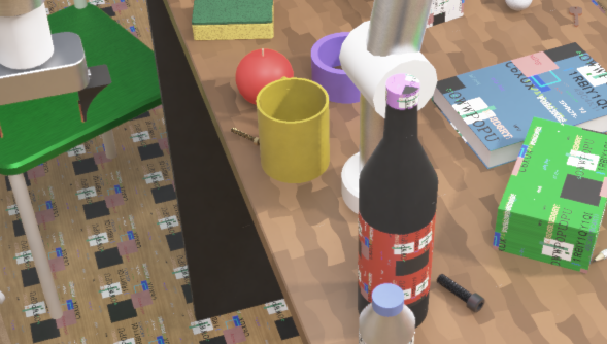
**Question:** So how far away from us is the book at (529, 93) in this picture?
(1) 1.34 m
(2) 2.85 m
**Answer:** 1

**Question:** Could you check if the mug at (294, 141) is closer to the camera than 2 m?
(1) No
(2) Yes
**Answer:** 2

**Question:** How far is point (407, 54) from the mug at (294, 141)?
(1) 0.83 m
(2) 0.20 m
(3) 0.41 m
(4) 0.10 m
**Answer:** 2

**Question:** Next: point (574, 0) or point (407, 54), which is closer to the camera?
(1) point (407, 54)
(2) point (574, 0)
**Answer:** 1

